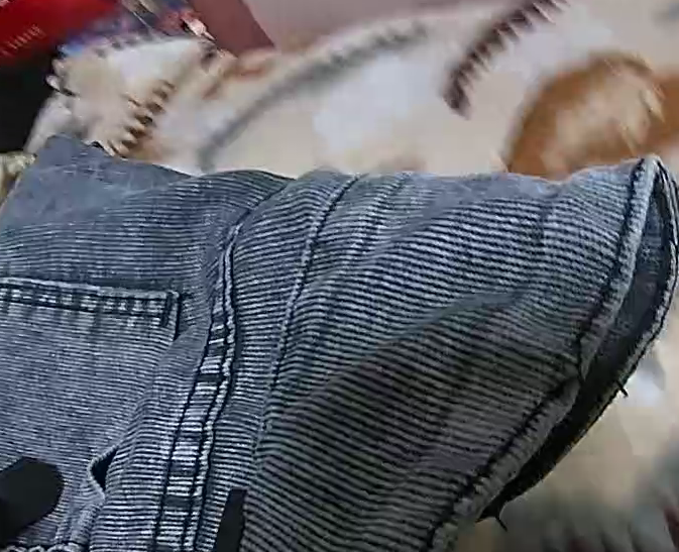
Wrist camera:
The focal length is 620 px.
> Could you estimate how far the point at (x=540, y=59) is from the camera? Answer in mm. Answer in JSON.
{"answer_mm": 421}
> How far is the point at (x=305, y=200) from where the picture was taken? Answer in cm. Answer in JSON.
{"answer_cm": 15.5}
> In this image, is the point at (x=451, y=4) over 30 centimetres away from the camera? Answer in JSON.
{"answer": true}
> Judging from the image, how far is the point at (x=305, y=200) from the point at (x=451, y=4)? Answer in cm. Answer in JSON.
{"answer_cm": 47.8}
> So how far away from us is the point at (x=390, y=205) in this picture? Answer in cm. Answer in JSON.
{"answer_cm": 13.8}
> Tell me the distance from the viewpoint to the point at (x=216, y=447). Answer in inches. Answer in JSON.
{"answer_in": 5.5}
